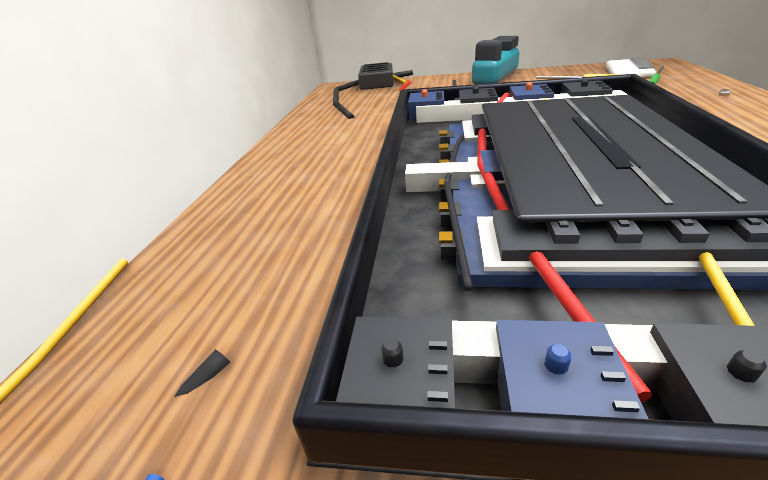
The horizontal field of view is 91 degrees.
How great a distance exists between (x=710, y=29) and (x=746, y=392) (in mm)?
3008

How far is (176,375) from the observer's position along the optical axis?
398 millimetres

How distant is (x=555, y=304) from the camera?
42.8 cm

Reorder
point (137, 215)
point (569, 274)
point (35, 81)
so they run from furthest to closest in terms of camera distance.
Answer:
point (137, 215) > point (35, 81) > point (569, 274)

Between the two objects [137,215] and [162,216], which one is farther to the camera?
[162,216]

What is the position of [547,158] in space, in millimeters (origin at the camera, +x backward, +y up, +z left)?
(-573, 123, -246)

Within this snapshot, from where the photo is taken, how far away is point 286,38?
213.5 centimetres

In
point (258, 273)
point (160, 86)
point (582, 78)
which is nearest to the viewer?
point (258, 273)

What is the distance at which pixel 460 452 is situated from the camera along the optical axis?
0.27 metres

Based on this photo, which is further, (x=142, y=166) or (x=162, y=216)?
(x=162, y=216)

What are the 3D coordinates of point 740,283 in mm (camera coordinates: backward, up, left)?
(-407, -46, -381)

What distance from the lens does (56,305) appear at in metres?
0.85

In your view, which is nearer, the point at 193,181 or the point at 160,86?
the point at 160,86

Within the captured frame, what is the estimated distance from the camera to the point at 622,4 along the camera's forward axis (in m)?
2.29

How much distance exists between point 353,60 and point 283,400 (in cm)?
268.4

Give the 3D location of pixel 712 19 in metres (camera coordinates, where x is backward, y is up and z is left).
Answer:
(-2.280, 1.320, -1.966)

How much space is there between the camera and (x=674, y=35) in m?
2.35

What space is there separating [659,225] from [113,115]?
3.986ft

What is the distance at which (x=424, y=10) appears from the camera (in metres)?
2.43

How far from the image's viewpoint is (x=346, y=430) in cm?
27.1

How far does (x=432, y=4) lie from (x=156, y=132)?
77.81 inches

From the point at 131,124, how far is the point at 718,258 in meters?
1.29

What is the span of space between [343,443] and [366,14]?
2.73 m
